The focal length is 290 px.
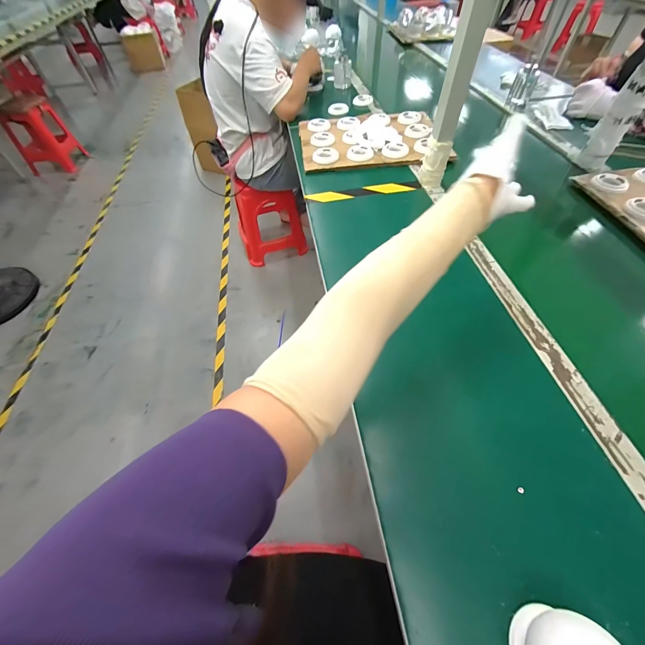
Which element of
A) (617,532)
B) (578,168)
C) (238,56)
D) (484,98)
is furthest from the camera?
(484,98)

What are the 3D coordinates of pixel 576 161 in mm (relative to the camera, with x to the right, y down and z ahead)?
(712, -452, 822)

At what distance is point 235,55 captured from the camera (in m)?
1.023

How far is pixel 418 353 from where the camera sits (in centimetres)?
51.5

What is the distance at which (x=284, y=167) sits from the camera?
1.396m

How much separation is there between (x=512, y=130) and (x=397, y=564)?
1.850ft

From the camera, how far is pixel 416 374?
1.676 ft

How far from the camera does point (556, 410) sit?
399 millimetres

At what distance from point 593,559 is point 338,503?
0.800 metres

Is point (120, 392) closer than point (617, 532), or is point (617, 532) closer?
point (617, 532)

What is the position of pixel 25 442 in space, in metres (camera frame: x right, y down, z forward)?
(-1.236, 0.500, 1.220)

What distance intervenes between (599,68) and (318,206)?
45.99 inches

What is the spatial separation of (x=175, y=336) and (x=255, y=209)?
29.86 inches

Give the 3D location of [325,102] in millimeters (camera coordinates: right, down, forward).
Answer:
(12, -1037, 1379)

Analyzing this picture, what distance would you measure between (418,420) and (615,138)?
90.5 cm

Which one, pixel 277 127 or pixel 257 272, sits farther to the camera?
pixel 257 272

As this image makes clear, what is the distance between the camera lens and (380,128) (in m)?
0.935

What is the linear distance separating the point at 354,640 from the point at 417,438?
27.9 cm

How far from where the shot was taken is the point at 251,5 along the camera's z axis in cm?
100.0

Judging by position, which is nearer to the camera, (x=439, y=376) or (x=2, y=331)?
(x=439, y=376)

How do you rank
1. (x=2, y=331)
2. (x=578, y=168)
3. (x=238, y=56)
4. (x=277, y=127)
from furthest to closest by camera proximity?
(x=2, y=331), (x=277, y=127), (x=238, y=56), (x=578, y=168)

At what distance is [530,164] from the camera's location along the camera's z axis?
1027 millimetres

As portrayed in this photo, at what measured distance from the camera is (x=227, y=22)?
100.6 cm
